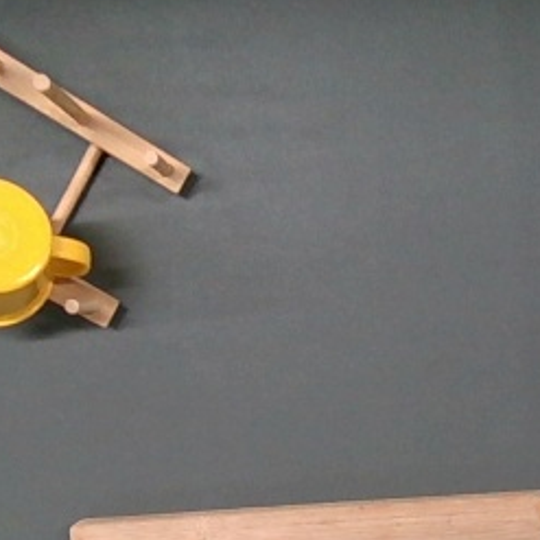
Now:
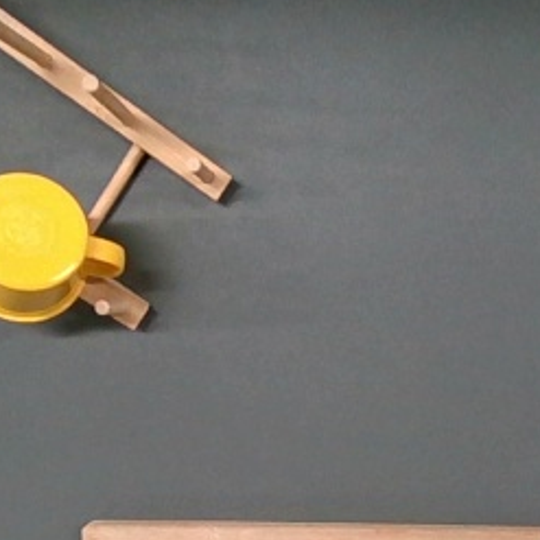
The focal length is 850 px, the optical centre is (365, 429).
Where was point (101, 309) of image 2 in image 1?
[71, 308]
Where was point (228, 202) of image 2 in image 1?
[189, 194]
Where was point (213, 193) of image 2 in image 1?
[173, 186]
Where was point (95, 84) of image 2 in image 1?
[46, 84]
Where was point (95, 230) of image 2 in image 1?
[59, 230]
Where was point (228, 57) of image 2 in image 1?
[178, 51]
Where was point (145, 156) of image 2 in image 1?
[103, 154]
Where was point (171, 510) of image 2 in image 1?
[156, 503]
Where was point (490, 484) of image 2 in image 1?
[469, 452]
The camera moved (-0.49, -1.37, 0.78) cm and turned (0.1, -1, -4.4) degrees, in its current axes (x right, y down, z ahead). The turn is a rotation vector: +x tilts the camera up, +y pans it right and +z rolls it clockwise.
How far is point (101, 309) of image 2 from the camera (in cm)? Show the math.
Same point in image 1: (71, 308)
Lens distortion: small
With the camera's turn undone = (71, 308) rotated by (-0.1, 1, 4.4) degrees = (98, 289)
Shift in y = 289 - 309 = -20 px
Pixels from centre = 289 - 429 = -140 px
Depth = (focal length · move down - pixels from centre · move ahead) / shift = (850 · (-1.37) - (-140) · 0.78) / (-20) = (-1164.5 - (-109.2)) / (-20) = -1055.3 / (-20) = 52.8 cm
